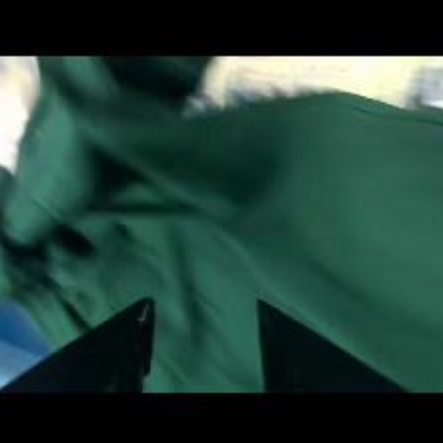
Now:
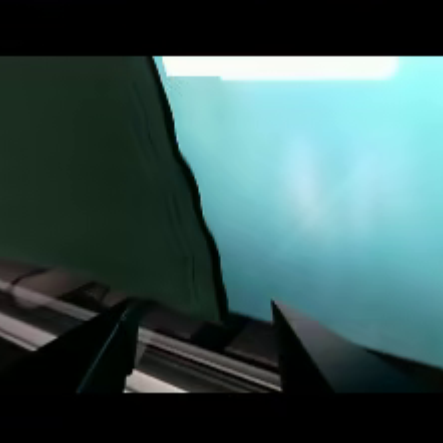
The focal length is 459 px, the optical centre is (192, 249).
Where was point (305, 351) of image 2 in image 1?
on the gripper
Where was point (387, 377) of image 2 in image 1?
on the gripper
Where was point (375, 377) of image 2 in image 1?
on the gripper
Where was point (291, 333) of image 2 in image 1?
on the gripper
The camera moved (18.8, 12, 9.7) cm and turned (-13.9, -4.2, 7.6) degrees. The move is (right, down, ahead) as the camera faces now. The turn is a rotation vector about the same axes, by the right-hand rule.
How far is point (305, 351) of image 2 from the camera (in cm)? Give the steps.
Match in image 1: it moves with the camera, so can't triangulate
Estimated depth ≈ 15.7 cm
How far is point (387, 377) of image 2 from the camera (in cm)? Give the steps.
Match in image 1: it moves with the camera, so can't triangulate
Estimated depth ≈ 13.7 cm
